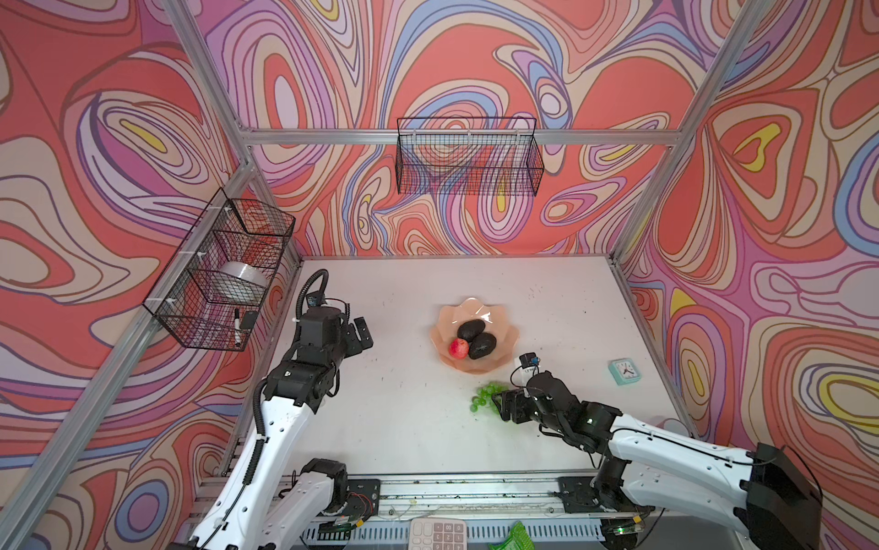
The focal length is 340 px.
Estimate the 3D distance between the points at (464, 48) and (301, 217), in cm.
70.4
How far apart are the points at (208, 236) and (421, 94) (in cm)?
61.8
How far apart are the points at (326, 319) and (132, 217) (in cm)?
41.3
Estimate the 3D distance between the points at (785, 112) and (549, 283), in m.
0.681
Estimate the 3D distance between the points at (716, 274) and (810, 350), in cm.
25.9
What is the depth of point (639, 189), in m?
1.080
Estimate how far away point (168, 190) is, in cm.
69.5
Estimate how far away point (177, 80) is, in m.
0.725
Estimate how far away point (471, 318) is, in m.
1.028
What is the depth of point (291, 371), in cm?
51.1
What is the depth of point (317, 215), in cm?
112.9
